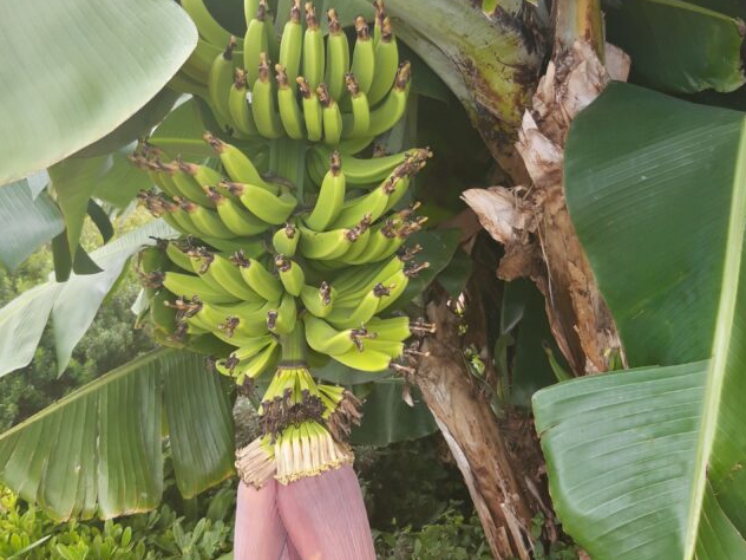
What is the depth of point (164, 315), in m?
0.872
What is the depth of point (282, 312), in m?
0.731
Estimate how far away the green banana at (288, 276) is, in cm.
72.3
